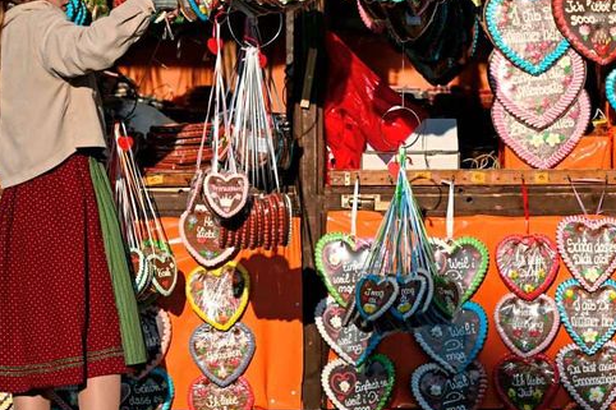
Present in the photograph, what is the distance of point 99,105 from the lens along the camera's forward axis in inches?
347

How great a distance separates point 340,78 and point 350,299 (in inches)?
42.7

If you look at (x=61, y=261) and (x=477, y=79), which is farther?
(x=477, y=79)

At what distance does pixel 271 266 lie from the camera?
986cm

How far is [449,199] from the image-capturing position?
32.5 feet

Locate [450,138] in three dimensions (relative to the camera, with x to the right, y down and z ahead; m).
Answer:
(0.50, -0.23, 10.25)

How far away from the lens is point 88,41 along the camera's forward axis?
27.0ft

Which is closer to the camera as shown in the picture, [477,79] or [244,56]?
[244,56]

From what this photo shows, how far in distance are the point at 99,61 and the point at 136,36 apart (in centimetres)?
15

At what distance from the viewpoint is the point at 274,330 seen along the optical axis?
988 centimetres

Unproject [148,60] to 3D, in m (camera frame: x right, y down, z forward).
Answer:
(-0.62, -0.57, 11.41)

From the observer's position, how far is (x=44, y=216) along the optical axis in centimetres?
871

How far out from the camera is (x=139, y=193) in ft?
31.9

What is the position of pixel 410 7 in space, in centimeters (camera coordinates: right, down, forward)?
(34, -65, 961)

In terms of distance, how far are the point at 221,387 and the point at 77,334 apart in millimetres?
1208

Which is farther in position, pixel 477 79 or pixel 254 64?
pixel 477 79

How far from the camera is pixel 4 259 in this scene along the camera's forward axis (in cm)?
886

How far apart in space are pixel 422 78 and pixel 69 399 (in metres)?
2.38

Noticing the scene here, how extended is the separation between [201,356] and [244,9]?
1.29 meters

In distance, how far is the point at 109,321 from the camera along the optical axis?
28.9ft

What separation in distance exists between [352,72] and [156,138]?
771mm
